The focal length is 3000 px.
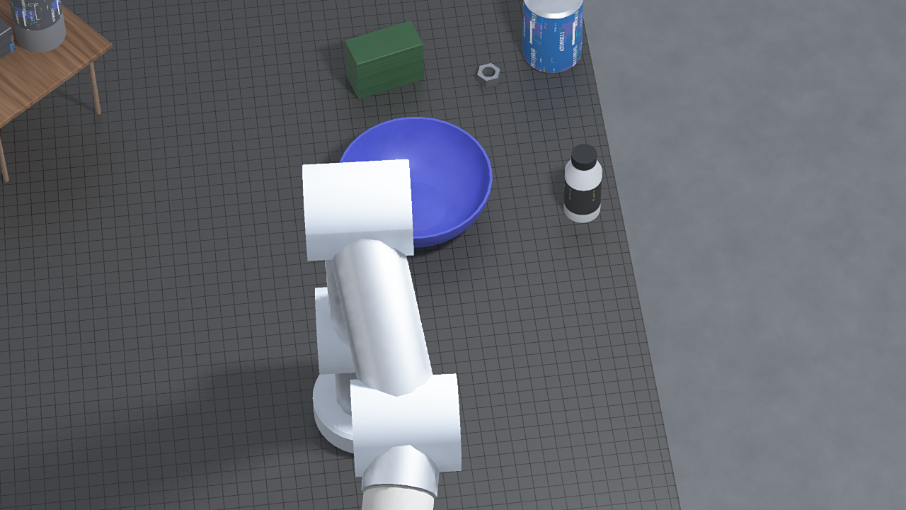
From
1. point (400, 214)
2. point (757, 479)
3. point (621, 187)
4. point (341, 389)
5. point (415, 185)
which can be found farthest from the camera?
point (621, 187)

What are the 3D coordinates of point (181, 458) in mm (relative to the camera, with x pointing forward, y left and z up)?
(3391, 307, -230)

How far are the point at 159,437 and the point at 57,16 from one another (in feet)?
1.734

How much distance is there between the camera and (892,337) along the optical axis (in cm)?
424.7

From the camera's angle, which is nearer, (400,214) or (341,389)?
(400,214)

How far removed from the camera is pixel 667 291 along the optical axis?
4.300 meters

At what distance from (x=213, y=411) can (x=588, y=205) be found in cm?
51.4

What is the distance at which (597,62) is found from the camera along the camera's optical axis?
14.965 feet

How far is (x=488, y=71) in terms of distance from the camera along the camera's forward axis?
3729 millimetres

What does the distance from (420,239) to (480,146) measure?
0.155 metres

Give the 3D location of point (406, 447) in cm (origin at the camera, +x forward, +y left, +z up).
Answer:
(291.7, 4.5, -18.7)

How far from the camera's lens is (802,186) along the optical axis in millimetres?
4413

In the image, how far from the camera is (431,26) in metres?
3.780

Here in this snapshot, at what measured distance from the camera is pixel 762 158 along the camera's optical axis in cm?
444.6

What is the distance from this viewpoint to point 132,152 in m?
3.661

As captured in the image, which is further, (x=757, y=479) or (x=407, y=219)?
(x=757, y=479)

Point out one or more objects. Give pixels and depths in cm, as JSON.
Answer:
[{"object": "can", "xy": [552, 34], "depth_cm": 366.8}, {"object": "bottle", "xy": [582, 185], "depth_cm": 353.2}]

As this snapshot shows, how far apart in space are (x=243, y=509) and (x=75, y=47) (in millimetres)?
622
